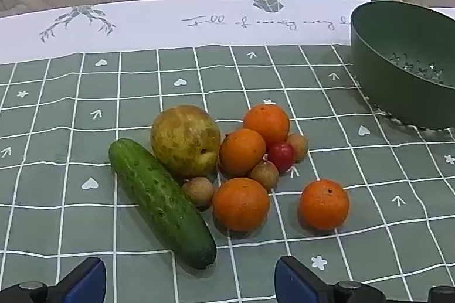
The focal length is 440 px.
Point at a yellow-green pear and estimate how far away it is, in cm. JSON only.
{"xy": [186, 140], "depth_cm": 36.1}
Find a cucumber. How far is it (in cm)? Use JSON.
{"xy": [161, 203], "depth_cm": 34.4}
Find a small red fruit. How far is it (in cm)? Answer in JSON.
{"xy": [281, 156], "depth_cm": 39.5}
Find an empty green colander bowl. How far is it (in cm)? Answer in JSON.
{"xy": [425, 62], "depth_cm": 52.6}
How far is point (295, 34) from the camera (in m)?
0.585
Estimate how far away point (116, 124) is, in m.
0.455
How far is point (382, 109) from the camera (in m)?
0.458
